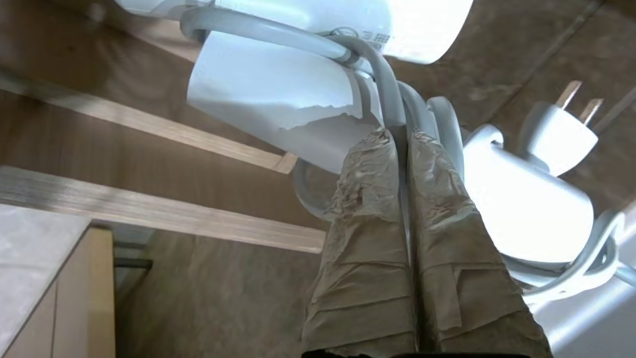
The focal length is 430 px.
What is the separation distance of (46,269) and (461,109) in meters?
0.930

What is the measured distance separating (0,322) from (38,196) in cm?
94.9

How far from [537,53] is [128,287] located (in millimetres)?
940

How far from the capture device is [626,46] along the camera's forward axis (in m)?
0.316

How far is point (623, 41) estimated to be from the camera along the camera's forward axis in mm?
318

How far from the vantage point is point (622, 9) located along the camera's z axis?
12.70 inches

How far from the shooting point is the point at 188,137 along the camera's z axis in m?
0.394

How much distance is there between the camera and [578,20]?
348 mm

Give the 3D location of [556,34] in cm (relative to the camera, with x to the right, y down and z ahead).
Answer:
(21.2, -12.9, 36.1)

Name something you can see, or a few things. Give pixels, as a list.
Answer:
- plug (560,130)

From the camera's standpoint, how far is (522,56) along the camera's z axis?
1.255ft

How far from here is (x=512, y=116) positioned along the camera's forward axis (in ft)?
1.254

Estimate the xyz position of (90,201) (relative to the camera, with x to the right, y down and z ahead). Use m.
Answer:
(-0.153, 0.015, 0.309)

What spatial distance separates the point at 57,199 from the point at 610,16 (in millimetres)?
436

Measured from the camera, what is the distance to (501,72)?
0.397 metres
